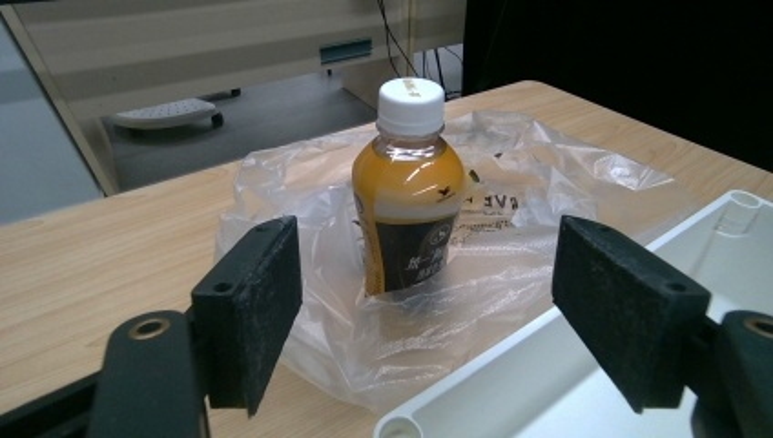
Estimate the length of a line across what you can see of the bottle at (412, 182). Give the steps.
Real size ≈ 5.7 cm
Edges: (355, 190), (469, 176)
Apparent size = √((469 − 355)² + (190 − 176)²) = 115 px
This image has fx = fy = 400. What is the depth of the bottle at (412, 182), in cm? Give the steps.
Distance from the camera = focal length × real size ÷ apparent size = 400 × 5.7 ÷ 115 = 19.8 cm
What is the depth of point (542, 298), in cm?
18.5
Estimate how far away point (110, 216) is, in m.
0.37
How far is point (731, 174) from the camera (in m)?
0.43
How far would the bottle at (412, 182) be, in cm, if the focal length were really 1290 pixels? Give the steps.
Distance from the camera = focal length × real size ÷ apparent size = 1290 × 5.7 ÷ 115 = 63.9 cm
